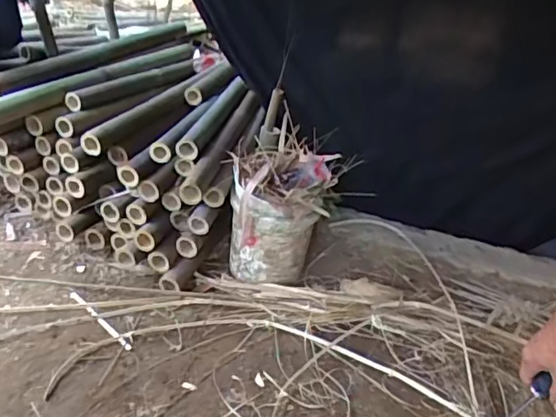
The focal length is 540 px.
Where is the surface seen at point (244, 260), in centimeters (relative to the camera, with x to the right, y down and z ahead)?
(-11.0, 17.2, 178.9)

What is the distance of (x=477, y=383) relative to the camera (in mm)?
1607

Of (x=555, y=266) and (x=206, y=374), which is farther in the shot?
(x=555, y=266)

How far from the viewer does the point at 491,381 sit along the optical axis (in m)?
1.582

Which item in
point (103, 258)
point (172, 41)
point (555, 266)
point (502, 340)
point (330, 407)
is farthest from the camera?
point (172, 41)

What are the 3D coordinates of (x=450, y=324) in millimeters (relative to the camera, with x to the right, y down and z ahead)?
(547, 370, 1731)

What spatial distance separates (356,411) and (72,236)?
108.8 centimetres

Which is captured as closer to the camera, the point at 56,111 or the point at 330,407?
the point at 330,407

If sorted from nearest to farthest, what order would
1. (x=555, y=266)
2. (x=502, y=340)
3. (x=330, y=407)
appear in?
(x=330, y=407) → (x=502, y=340) → (x=555, y=266)

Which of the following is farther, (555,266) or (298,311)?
(555,266)

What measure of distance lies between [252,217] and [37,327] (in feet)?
2.284

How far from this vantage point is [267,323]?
1698mm

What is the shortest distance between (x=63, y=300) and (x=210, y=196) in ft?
1.834

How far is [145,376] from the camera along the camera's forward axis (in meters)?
1.480

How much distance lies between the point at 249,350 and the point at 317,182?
0.543m

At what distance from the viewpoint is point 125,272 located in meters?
1.820

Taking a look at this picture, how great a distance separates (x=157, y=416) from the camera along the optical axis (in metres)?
1.372

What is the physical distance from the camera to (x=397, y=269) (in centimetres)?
201.6

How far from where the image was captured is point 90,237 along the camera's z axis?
185.9cm

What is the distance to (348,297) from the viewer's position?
5.741 feet

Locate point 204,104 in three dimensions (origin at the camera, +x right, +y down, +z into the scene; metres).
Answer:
(-0.274, -0.386, 2.021)

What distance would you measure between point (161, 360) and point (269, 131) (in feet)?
2.960

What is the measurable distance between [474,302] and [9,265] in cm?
155.9
